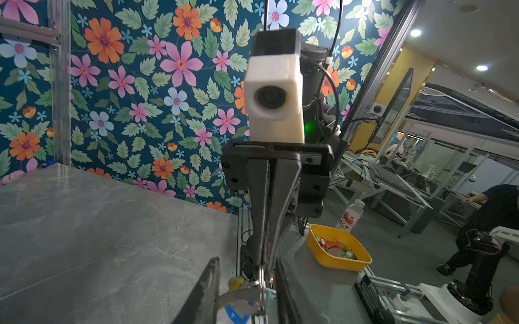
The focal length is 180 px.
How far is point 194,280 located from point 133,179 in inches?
19.97

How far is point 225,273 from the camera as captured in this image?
1.731 ft

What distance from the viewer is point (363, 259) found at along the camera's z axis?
28.63 inches

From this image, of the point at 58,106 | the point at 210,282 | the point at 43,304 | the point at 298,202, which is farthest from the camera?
the point at 58,106

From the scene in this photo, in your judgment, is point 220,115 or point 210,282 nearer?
point 210,282

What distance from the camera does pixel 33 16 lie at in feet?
1.660

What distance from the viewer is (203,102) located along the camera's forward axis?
67.0 centimetres

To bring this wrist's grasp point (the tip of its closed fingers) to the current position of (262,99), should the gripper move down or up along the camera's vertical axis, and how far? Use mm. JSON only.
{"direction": "up", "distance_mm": 93}

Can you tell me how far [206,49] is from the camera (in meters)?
0.609

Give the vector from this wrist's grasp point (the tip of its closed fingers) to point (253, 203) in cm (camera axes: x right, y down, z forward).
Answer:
(0.5, -2.1, 5.0)

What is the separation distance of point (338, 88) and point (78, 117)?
96.8cm

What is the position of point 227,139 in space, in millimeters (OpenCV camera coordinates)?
(-87, -89, 725)

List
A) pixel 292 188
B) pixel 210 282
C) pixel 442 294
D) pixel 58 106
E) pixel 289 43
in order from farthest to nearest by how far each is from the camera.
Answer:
pixel 442 294 > pixel 58 106 > pixel 292 188 > pixel 289 43 > pixel 210 282

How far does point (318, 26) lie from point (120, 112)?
2.459ft

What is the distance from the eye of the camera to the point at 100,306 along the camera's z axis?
36.8cm

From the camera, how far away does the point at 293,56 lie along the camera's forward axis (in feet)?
0.361

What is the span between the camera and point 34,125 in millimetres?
588

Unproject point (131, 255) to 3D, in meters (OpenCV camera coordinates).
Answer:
(-0.309, 0.224, 0.477)

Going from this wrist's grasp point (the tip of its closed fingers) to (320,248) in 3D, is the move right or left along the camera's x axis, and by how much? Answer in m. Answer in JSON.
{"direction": "right", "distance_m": 0.267}

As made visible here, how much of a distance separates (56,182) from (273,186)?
0.787 meters

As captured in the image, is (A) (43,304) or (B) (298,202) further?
(A) (43,304)

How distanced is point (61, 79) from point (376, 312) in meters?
1.235

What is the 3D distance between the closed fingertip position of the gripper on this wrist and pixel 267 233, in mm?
40

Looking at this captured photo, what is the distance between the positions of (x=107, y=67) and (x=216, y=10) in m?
0.412

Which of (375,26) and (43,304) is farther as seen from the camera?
(375,26)

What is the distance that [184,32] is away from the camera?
59.1 cm

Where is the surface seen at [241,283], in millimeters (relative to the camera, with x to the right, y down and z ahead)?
(-3, 45, 73)
